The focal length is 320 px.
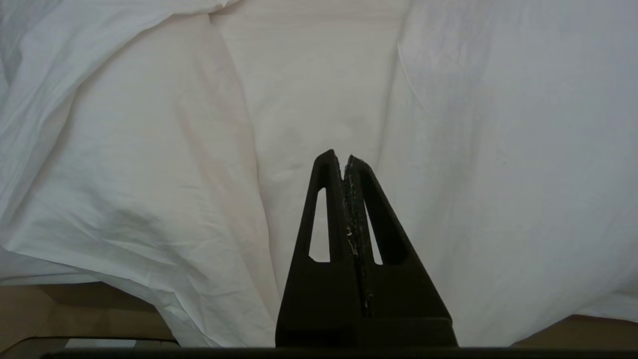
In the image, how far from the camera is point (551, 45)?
286 mm

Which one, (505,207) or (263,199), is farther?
(263,199)

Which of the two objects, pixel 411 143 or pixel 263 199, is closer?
pixel 411 143

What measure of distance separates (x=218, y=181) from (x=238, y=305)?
0.100 metres

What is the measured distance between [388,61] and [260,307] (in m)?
0.260

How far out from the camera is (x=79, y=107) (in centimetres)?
24.0

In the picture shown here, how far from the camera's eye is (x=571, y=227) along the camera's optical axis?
0.266m

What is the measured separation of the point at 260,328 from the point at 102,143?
0.183 meters

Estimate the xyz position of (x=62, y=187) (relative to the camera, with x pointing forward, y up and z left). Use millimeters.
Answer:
(228, -4, 186)

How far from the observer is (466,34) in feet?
1.027

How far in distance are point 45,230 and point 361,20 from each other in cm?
39.9

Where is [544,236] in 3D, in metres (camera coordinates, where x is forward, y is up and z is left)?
(0.267, -0.046, -0.186)

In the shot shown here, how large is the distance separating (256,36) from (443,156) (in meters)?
0.264

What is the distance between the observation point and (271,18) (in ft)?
1.464

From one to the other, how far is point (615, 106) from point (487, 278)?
0.180m

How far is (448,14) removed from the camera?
34.5cm

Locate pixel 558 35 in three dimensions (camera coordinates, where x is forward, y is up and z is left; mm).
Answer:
(288, 132, -213)

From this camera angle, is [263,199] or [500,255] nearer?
[500,255]

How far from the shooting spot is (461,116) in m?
0.286

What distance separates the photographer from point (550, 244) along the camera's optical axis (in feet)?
0.874

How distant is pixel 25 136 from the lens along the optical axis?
0.225m
